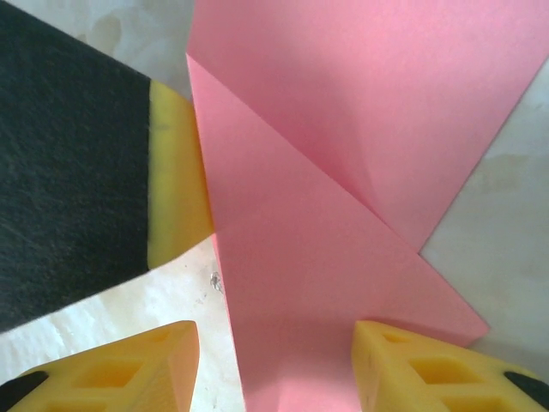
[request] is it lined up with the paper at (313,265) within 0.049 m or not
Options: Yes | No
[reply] Yes
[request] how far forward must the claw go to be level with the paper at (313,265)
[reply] 0.9 cm
